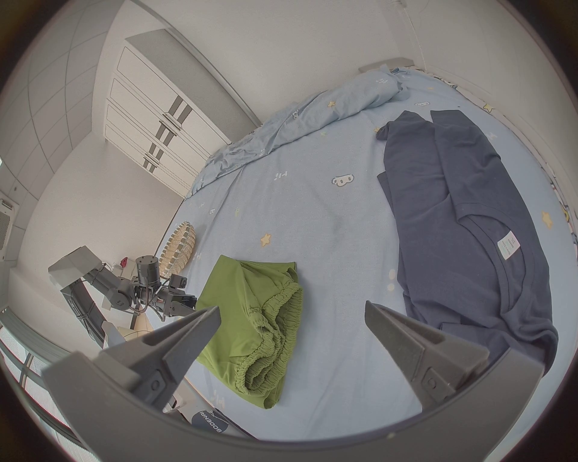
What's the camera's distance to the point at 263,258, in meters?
0.358 meters.

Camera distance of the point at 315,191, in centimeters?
37.8 centimeters.

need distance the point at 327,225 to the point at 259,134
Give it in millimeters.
723 millimeters.

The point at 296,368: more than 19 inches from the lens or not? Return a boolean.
False

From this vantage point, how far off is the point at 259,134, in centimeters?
75.7 centimeters.

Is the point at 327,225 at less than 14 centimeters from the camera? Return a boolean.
False

